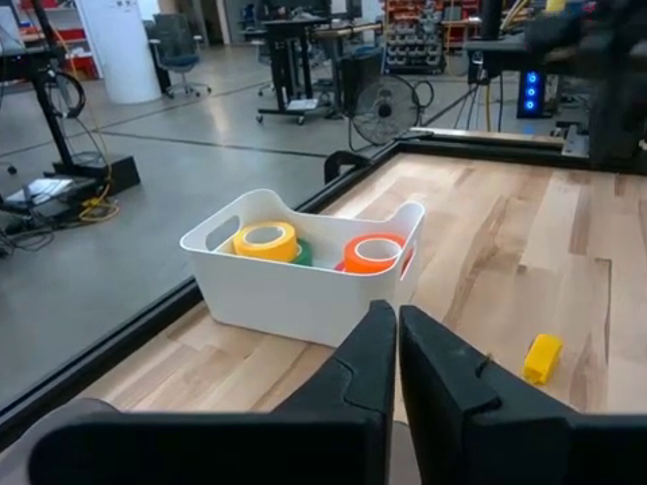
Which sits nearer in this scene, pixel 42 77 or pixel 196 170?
pixel 42 77

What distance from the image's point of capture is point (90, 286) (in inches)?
83.71

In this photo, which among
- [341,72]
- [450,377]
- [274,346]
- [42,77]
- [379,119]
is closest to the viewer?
[450,377]

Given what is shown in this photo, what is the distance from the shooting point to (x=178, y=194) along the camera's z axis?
3045 mm

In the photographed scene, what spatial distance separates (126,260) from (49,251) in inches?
20.38

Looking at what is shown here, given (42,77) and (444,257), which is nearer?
(444,257)

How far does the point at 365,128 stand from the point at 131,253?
199.7 centimetres

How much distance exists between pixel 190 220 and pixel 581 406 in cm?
259.5

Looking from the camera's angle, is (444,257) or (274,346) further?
(444,257)

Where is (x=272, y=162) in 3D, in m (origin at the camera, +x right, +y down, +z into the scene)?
(-0.386, -0.621, 3.427)

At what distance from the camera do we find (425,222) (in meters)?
0.552

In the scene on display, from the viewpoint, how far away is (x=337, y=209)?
61.6cm

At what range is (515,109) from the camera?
11.210 ft

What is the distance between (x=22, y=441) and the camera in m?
0.301

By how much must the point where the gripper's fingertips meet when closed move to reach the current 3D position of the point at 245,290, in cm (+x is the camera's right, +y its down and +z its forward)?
(-8.2, 2.0, 26.1)

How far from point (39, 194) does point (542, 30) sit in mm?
3280

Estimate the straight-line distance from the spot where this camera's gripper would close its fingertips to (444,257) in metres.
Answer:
0.385

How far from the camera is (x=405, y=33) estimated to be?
15.885ft

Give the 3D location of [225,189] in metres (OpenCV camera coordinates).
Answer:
(-0.665, -0.365, 3.057)

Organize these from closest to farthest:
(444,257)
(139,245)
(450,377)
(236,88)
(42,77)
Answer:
(450,377)
(444,257)
(139,245)
(42,77)
(236,88)

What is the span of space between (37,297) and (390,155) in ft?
6.488

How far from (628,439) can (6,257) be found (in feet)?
9.788

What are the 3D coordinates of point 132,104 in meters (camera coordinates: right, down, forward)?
(-2.222, -1.617, 5.265)

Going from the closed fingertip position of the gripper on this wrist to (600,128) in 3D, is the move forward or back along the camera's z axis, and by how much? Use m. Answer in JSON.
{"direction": "forward", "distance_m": 0.175}

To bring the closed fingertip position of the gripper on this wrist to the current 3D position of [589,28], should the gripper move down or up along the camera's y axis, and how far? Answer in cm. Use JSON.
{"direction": "up", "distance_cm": 16.7}

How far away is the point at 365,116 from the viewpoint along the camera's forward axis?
3476 mm

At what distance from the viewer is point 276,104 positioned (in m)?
4.900
